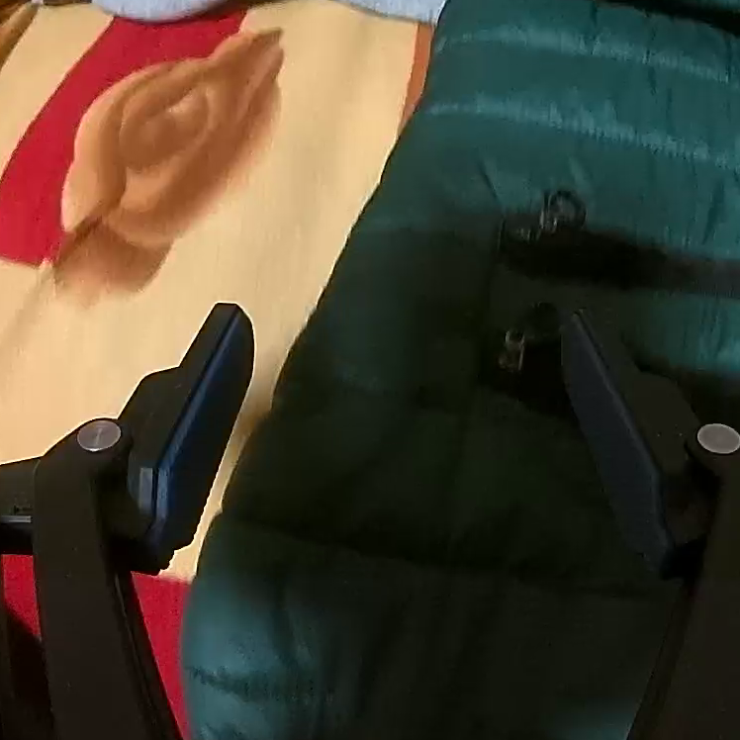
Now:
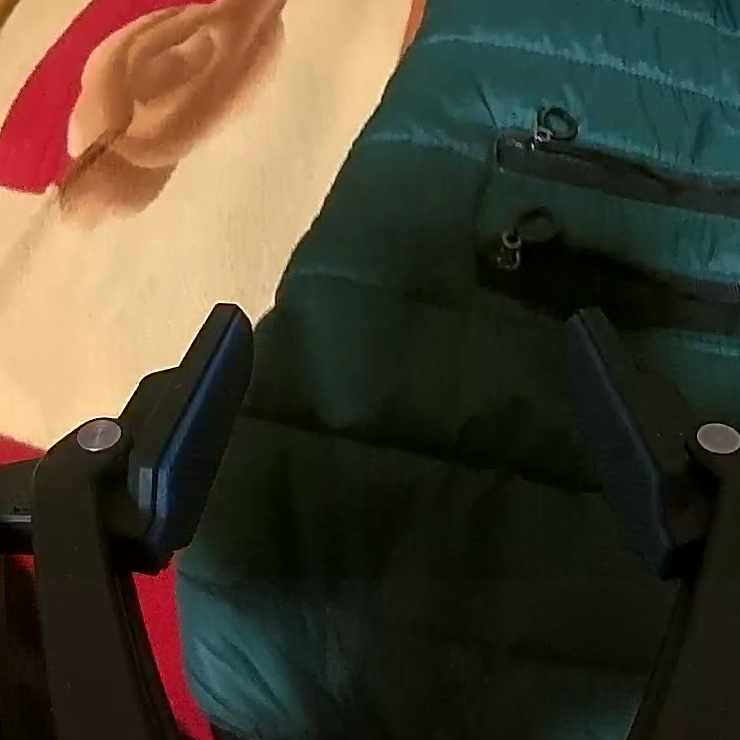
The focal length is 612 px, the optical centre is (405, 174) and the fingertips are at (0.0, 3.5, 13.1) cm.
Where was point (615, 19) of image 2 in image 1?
[626, 81]
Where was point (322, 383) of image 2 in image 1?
[319, 490]
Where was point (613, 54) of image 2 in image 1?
[623, 123]
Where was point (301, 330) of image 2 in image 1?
[298, 435]
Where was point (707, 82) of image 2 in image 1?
[720, 149]
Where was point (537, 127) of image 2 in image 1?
[544, 211]
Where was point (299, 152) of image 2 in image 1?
[296, 236]
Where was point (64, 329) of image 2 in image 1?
[63, 412]
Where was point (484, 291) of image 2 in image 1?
[486, 392]
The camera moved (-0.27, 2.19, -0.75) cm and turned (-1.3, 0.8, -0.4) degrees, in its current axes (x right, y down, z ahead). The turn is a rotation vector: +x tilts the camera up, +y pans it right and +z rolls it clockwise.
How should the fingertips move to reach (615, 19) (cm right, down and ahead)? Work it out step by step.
Match in image 1: (626, 81)
Lens distortion: too large to triangulate
Estimated depth ≈ 22.7 cm
Right of the camera ≈ 8.4 cm
Down from the camera ≈ -6.2 cm
From the fingertips = (right, down, depth) − fingertips = (8.4, -6.2, 22.7) − (0.0, 3.5, 13.1) = (8.4, -9.7, 9.6) cm
Between the fingers? no
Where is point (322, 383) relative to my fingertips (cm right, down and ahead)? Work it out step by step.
Match in image 1: (319, 490)
Lens distortion: too large to triangulate
Estimated depth ≈ 14.1 cm
Right of the camera ≈ -2.0 cm
Down from the camera ≈ 5.1 cm
From the fingertips = (right, down, depth) − fingertips = (-2.0, 5.1, 14.1) − (0.0, 3.5, 13.1) = (-2.0, 1.6, 1.0) cm
Between the fingers? no
